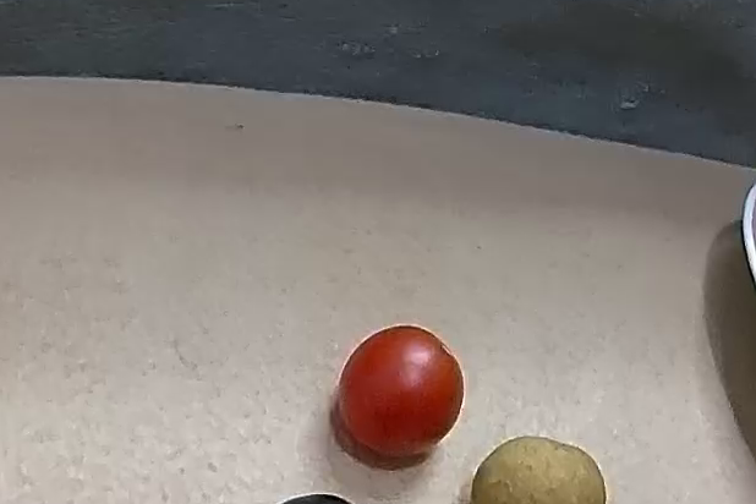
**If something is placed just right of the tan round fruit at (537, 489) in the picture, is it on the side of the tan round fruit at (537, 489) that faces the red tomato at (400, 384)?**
No.

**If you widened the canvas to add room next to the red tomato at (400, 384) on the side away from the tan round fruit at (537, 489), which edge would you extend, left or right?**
Left.

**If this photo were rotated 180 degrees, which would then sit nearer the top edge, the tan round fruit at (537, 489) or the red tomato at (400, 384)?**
The tan round fruit.

